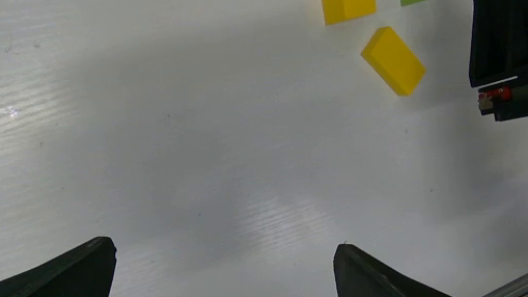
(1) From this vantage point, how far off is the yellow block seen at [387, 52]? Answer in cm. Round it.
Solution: 30 cm
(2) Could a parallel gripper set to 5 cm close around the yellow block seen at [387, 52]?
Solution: yes
